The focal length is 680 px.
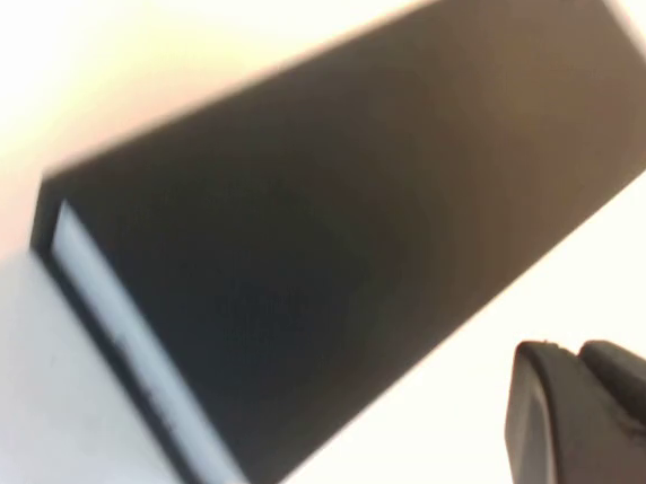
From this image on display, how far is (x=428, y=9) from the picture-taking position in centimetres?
16.0

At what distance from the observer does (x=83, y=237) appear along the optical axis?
0.111 metres

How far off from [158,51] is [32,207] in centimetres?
5.1

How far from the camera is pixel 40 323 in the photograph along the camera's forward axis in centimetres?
13.6

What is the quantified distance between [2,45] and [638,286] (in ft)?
0.627

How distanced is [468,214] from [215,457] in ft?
0.232

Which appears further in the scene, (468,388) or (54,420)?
(468,388)

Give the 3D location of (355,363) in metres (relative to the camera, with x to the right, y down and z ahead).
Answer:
(0.006, 0.022, 0.122)

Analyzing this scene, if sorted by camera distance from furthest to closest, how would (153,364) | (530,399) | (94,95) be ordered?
(94,95)
(153,364)
(530,399)

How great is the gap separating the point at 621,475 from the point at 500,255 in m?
0.078

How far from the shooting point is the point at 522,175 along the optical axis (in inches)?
6.14

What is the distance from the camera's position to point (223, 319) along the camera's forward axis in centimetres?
11.4

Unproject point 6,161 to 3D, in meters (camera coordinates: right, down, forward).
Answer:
(-0.066, -0.017, 0.143)

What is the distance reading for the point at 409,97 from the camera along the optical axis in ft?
0.487

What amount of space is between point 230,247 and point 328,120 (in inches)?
1.39

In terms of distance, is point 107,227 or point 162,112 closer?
point 107,227

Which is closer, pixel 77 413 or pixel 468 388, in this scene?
pixel 77 413

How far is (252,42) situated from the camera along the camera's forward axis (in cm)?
18.1

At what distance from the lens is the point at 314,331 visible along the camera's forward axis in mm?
121

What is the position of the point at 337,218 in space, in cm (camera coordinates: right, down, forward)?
(0.3, -0.5, 13.1)

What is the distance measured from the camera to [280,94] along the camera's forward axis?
0.134 metres

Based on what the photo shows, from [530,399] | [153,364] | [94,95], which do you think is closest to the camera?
[530,399]

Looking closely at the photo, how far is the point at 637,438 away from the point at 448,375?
0.095 metres
